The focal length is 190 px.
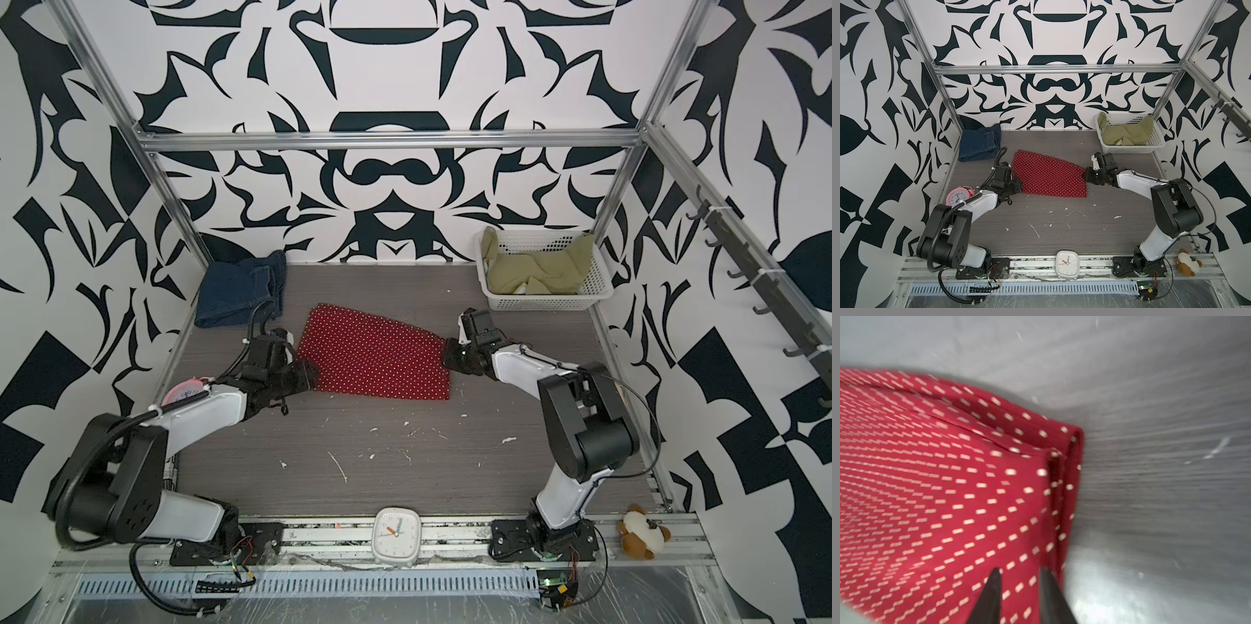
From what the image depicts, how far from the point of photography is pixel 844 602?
0.232 metres

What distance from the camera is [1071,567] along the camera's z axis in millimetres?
127

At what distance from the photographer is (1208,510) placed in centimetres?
10.4

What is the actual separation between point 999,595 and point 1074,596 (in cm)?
6.4

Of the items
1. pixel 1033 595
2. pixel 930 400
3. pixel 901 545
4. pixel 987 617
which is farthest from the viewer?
pixel 901 545

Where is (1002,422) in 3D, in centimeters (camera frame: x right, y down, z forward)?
(-3.2, -3.2, 13.6)

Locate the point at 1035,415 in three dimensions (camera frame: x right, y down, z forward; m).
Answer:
(-0.007, -0.034, 0.128)

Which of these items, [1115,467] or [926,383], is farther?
[926,383]

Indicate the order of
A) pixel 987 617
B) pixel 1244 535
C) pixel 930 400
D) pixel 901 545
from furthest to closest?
pixel 901 545 → pixel 930 400 → pixel 1244 535 → pixel 987 617

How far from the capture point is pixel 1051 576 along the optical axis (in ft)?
0.279

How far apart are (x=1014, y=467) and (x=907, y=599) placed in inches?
6.52

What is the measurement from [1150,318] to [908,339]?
213 millimetres

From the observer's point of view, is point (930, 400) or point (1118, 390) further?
point (930, 400)

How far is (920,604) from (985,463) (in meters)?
0.140

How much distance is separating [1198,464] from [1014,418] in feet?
0.346

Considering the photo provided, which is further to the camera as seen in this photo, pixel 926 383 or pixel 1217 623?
pixel 926 383

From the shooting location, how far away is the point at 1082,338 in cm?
12.3

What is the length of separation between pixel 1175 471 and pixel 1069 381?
7.6cm

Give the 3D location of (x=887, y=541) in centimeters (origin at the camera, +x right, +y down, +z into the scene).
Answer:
(-16.0, 6.8, 17.9)

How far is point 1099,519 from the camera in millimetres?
121

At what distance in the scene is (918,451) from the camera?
0.533ft

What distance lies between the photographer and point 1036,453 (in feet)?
0.383

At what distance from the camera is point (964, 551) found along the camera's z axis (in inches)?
5.86
